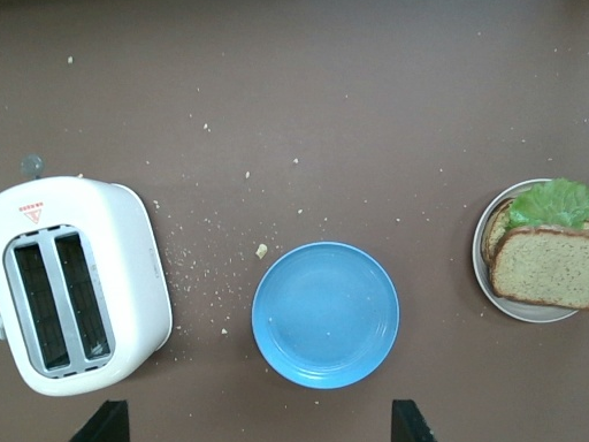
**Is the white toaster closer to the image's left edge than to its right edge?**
Yes.

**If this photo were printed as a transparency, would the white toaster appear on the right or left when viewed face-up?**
Left.

